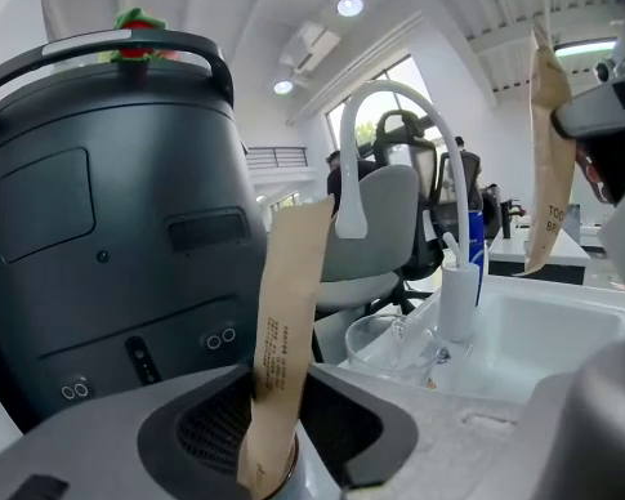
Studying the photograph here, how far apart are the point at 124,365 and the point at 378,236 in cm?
58.8

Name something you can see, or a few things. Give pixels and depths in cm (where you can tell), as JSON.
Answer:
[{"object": "small white bottle", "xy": [455, 295], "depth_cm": 25.6}, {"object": "clear bowl", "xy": [394, 340]}]

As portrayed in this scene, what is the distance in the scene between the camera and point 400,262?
581 millimetres

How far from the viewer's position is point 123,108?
0.16 metres

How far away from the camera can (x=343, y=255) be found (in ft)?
1.67

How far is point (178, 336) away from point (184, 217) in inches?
6.64

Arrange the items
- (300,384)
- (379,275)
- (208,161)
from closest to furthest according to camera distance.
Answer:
1. (300,384)
2. (208,161)
3. (379,275)

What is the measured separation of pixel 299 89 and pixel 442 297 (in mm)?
7370

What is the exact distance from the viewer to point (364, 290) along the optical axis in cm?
60.2

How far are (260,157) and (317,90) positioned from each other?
2.73 meters

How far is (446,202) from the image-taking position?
122.8cm

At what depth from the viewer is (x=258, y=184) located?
5984mm

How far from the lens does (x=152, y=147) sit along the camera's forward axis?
19.7 centimetres

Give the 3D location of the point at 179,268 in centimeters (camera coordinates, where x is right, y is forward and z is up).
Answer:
(-17.4, 21.9, -2.3)

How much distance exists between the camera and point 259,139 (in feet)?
18.45

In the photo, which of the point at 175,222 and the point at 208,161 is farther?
the point at 208,161

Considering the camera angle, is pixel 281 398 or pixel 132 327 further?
pixel 132 327

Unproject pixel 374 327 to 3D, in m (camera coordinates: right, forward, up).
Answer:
(0.066, 0.194, -0.080)
